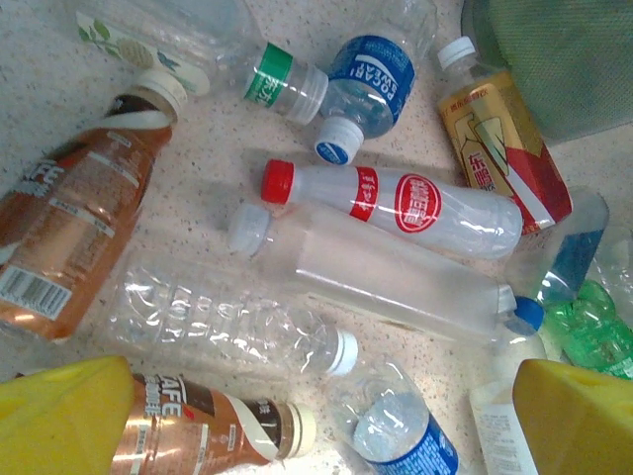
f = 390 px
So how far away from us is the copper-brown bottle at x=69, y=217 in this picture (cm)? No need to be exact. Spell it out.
Seventeen centimetres
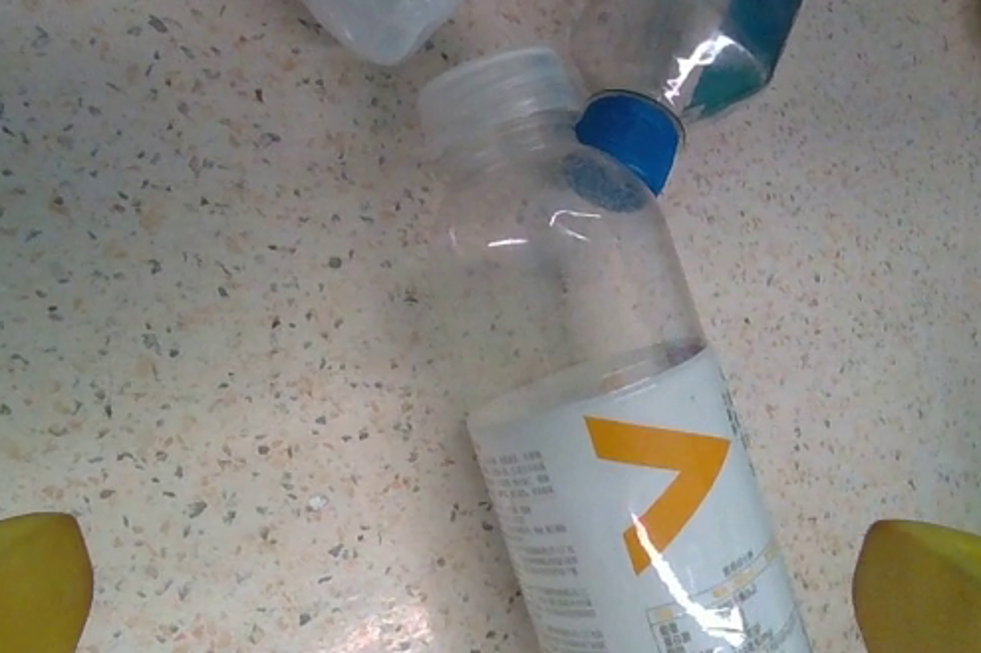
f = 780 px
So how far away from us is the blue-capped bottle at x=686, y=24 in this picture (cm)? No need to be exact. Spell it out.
Twenty-two centimetres
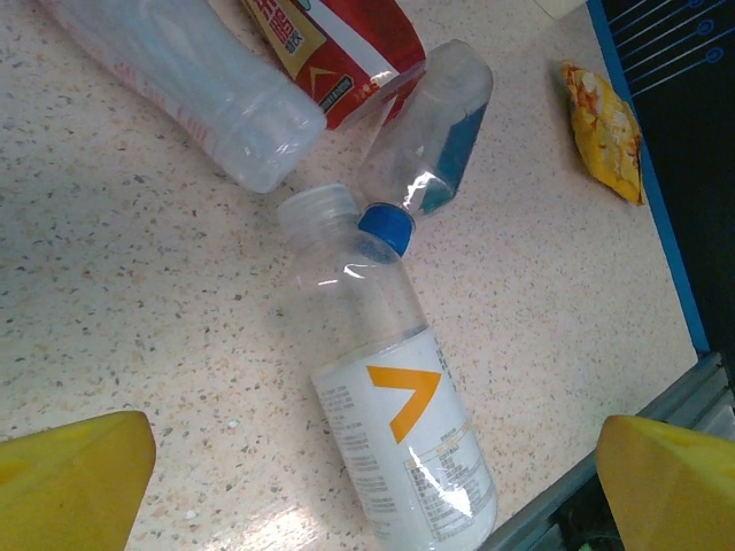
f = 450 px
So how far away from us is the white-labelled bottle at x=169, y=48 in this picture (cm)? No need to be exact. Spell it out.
Eighteen centimetres
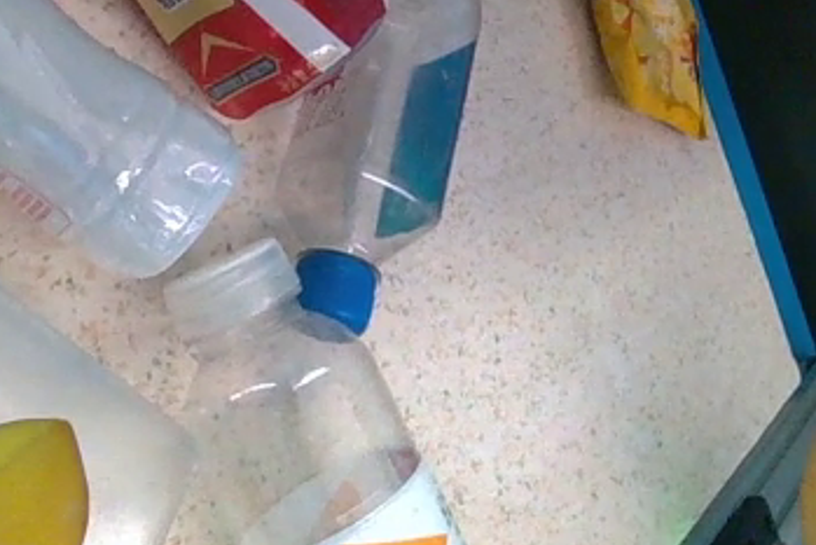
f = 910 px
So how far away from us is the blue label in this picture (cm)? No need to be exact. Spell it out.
Thirty-six centimetres
